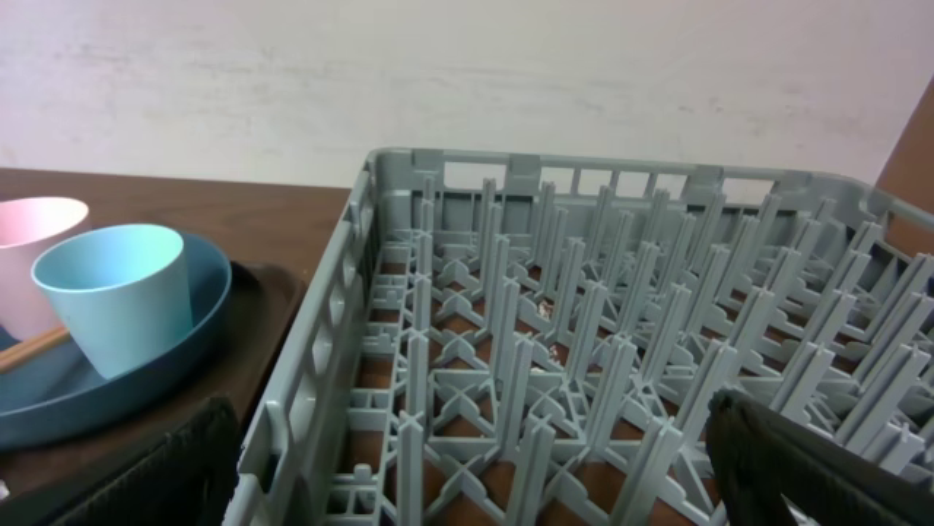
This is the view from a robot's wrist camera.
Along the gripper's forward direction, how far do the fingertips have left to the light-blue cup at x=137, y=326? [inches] 6.4
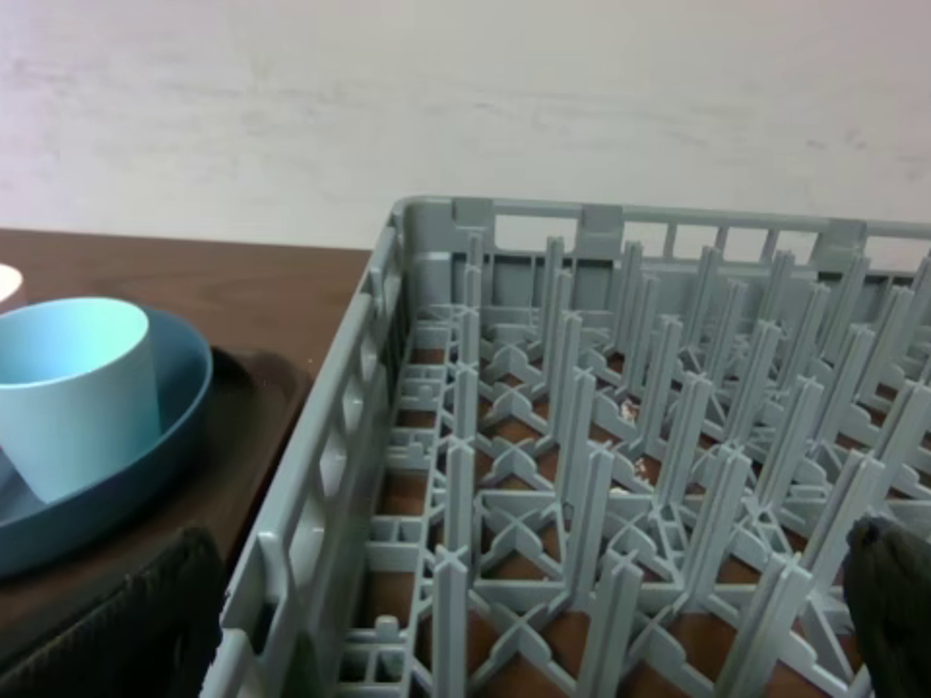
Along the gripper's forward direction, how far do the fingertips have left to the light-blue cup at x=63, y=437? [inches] 6.2
